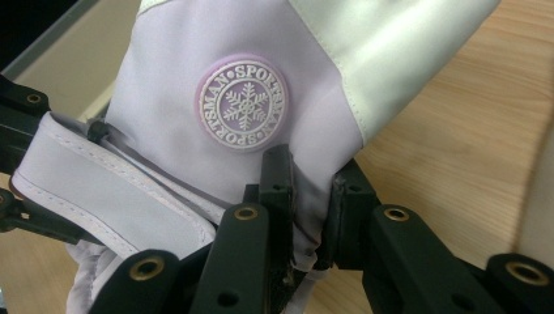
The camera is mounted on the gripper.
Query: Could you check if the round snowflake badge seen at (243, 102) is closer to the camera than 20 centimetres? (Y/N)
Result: Y
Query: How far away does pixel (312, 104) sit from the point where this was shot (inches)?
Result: 3.4
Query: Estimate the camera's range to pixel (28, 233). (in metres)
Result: 0.297
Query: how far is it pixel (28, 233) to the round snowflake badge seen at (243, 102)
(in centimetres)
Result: 34.3
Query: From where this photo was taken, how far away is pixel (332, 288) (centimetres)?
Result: 19.1
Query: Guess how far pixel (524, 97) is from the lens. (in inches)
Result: 8.2
